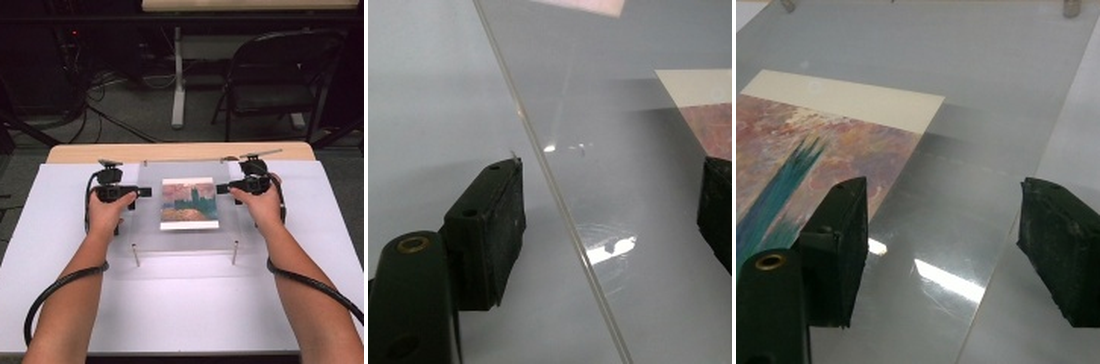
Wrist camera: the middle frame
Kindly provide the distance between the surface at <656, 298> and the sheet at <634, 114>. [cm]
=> 8.8 centimetres
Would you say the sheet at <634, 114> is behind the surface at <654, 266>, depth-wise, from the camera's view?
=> yep
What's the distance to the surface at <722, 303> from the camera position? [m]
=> 0.135 metres
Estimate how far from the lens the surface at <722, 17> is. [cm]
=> 22.4 centimetres
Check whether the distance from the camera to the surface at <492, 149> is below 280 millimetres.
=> yep
